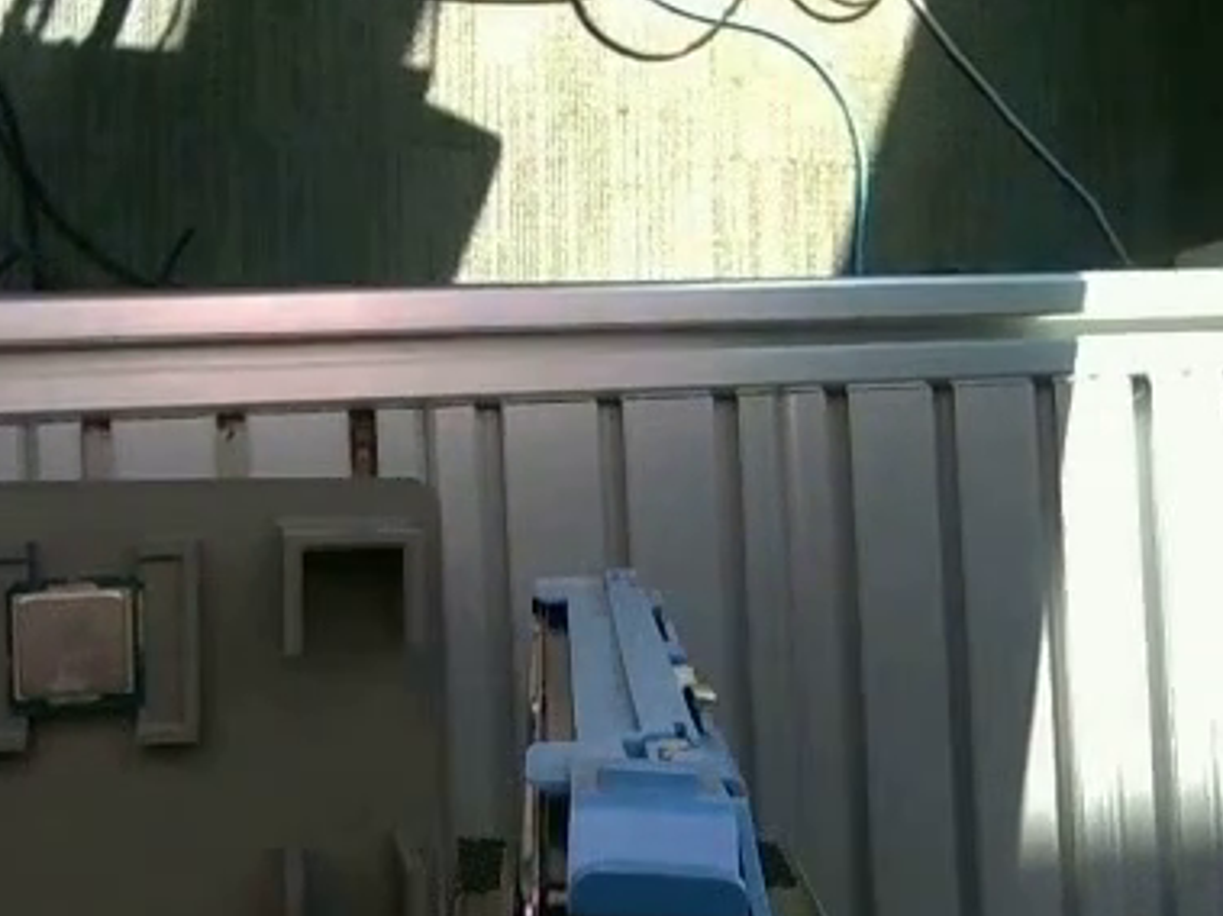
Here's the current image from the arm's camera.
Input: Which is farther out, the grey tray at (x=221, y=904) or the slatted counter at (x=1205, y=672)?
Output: The slatted counter
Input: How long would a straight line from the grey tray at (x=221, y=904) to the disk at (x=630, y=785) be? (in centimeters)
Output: 28.3 cm
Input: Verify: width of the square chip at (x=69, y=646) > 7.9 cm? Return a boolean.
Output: False
